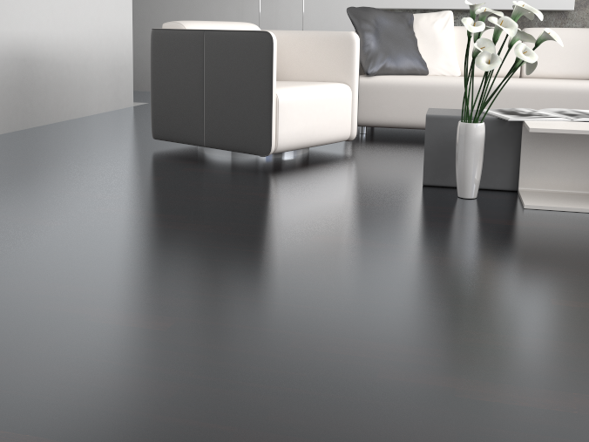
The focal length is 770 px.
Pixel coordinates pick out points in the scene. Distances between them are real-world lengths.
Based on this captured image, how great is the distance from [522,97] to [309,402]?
3.64 meters

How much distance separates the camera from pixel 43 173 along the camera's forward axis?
11.4 feet

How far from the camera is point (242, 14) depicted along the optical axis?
7.39 m

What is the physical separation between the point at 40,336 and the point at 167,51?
261 cm

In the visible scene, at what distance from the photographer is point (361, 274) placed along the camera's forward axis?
2171 millimetres

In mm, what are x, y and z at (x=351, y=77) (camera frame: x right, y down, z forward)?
(315, -793, 4184)

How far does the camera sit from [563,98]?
4.60 m

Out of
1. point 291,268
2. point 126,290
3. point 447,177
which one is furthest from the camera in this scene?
point 447,177

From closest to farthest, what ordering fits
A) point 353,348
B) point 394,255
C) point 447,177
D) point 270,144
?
point 353,348 → point 394,255 → point 447,177 → point 270,144

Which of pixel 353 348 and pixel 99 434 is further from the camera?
pixel 353 348

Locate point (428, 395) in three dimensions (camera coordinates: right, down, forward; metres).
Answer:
(0.25, 0.32, 1.48)

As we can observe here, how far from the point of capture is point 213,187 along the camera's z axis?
3265 mm

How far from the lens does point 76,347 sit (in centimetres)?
165

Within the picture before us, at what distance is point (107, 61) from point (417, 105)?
99.7 inches

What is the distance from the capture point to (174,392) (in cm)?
146

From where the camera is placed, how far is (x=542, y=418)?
141 centimetres

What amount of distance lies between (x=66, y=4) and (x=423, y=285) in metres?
4.03

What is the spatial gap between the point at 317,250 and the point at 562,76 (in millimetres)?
3378

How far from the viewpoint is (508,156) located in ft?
10.7

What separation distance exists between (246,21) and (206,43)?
3.69 meters

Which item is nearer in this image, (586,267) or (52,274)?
(52,274)

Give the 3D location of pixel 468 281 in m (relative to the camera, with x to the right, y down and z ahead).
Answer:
(0.47, 0.16, 2.13)

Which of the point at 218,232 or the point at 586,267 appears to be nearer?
the point at 586,267
